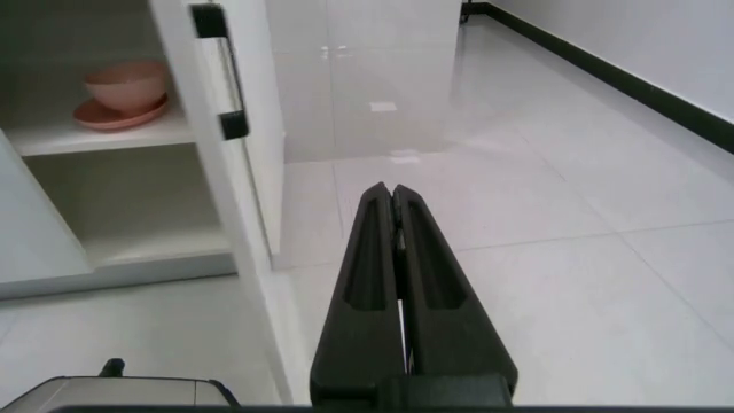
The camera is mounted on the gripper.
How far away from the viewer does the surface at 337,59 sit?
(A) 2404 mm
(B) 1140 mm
B

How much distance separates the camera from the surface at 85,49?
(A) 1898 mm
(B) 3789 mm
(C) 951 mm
C

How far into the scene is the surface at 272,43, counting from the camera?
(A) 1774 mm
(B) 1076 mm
B

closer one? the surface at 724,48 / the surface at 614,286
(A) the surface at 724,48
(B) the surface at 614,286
B

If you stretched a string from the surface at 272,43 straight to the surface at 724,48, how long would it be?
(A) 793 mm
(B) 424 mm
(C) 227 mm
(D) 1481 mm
D

